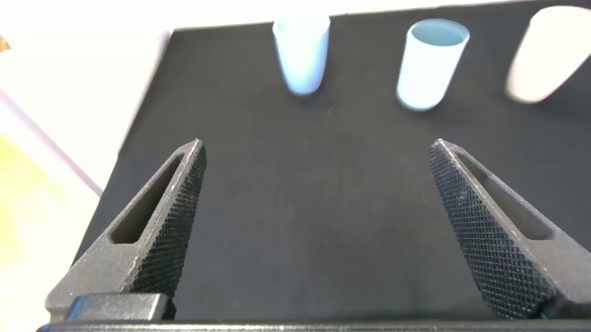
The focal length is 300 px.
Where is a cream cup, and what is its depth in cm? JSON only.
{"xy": [547, 53], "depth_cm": 36.1}
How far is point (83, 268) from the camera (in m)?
0.071
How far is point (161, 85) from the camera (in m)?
0.543
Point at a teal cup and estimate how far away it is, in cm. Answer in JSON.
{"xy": [429, 63], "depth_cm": 37.3}
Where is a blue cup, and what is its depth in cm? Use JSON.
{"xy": [302, 53], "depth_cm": 41.2}
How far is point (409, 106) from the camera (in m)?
0.440
